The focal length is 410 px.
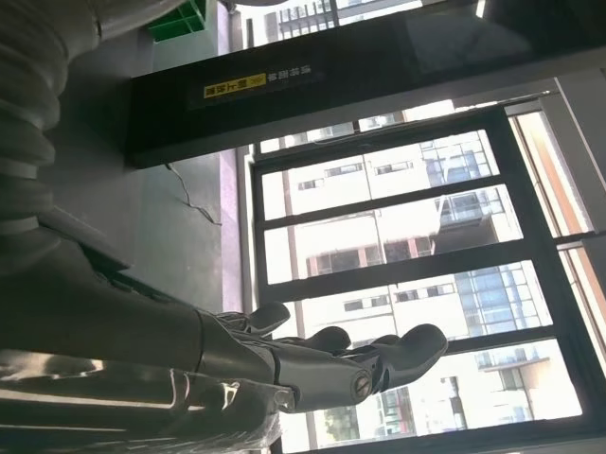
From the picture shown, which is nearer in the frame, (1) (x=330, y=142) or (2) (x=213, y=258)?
(2) (x=213, y=258)

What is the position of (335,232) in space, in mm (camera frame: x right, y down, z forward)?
(253, 40, 3074)

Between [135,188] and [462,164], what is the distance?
108.61 inches

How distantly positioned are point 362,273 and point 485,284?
82.5cm

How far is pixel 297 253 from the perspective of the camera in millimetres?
3109

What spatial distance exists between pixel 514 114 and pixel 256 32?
226.1 cm

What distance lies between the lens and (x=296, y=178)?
132.30 inches

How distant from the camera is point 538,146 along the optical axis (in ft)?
9.235

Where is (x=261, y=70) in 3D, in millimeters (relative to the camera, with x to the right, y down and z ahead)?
(-56, -218, 575)

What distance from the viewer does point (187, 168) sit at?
82.3cm

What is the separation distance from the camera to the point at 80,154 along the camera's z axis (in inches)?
19.39

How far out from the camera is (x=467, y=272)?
2.625 meters

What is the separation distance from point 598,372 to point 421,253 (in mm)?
1226

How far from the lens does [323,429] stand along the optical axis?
2.555m

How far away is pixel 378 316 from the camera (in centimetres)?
272.7

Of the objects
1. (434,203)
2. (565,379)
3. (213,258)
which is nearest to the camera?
(213,258)

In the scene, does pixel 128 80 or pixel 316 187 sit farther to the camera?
pixel 316 187

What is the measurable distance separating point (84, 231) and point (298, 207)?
279.7cm

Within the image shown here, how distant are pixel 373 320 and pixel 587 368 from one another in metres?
1.274

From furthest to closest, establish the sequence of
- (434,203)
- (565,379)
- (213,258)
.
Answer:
1. (434,203)
2. (565,379)
3. (213,258)

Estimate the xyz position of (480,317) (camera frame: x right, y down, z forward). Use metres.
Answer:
(1.128, 0.574, 2.495)

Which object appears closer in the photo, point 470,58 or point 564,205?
point 470,58

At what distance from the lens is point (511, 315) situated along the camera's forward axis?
7.984ft
